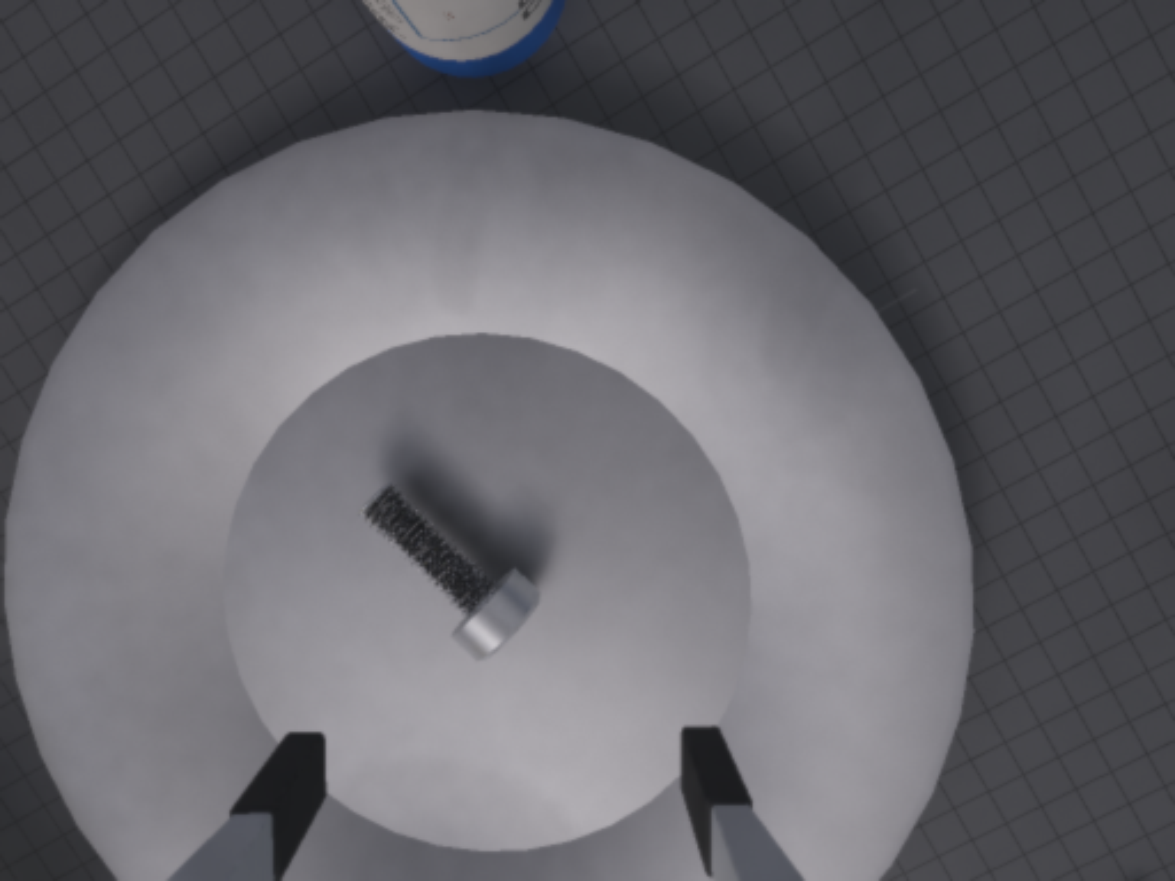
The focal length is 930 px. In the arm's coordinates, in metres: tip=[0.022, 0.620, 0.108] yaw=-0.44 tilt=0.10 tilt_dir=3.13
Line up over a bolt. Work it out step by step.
Bolt: pixel (469, 588)
Spot straight below the gripper: (546, 633)
Offset right in the image ≈ -0.016 m
Offset up in the image ≈ 0.016 m
Image right, in the arm's axes = (cos(yaw), sin(yaw)) = (cos(-0.44), sin(-0.44)) = (0.905, -0.426)
Image up, in the arm's axes = (-sin(yaw), cos(yaw)) = (0.426, 0.905)
Move = offset right × image right + offset up × image up = -0.016 × (0.905, -0.426) + 0.016 × (0.426, 0.905) = (-0.008, 0.021) m
Goal = tip + move = (0.022, 0.620) + (-0.008, 0.021) = (0.014, 0.641) m
Distance to move = √((-0.008)² + 0.021²) = 0.022 m
Already lined up (within 0.02 m)? 0.022 ≥ 0.02, so no
